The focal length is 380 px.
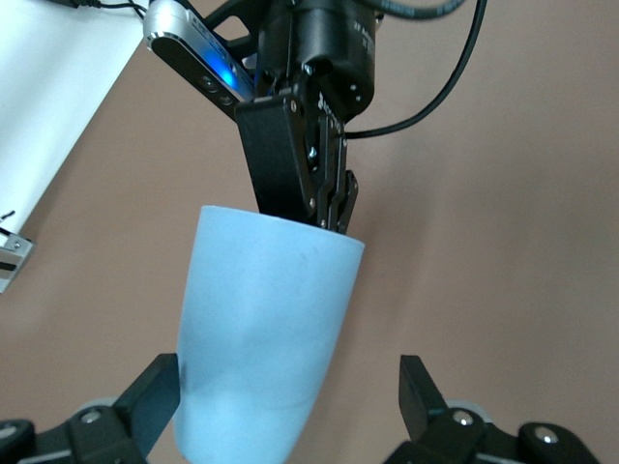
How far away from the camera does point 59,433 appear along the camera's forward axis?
4.07 inches

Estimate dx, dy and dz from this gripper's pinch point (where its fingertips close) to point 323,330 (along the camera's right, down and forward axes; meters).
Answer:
(0.015, -0.020, 0.004)

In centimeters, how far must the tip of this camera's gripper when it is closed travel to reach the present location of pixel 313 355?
1.5

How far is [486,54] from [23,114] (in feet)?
2.444

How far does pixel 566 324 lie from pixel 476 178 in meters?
0.226

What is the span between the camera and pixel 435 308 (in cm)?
49.8

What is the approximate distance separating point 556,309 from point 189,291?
498 millimetres

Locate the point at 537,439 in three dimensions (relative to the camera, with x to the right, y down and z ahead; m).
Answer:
(0.057, 0.051, 0.094)

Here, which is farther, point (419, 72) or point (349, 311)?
point (419, 72)

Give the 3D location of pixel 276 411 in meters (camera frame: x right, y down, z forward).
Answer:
(-0.016, 0.077, 0.163)

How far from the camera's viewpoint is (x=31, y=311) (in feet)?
1.724

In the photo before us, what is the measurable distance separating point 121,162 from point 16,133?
0.186 m

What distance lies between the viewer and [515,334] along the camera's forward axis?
484 mm

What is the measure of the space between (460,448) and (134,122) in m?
0.638

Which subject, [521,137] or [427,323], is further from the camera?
[521,137]

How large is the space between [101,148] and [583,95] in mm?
745

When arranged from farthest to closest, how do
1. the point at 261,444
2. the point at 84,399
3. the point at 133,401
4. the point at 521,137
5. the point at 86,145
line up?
the point at 86,145 → the point at 521,137 → the point at 84,399 → the point at 261,444 → the point at 133,401

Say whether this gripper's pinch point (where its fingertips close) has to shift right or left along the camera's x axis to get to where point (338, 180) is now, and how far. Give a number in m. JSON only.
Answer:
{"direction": "right", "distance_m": 0.027}

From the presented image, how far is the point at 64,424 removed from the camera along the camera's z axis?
10.5 centimetres

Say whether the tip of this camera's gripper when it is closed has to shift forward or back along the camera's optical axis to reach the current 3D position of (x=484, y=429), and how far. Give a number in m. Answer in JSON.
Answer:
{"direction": "back", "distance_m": 0.063}

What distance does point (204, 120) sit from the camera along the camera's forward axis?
1.925 feet

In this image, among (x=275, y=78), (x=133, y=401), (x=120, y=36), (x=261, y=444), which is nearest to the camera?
(x=133, y=401)

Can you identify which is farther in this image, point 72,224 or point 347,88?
point 72,224

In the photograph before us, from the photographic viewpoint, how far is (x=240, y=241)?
15.7cm

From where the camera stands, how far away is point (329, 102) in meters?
0.226

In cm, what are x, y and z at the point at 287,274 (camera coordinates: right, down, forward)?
(-1.0, 1.6, 15.7)

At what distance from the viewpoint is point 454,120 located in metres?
0.562
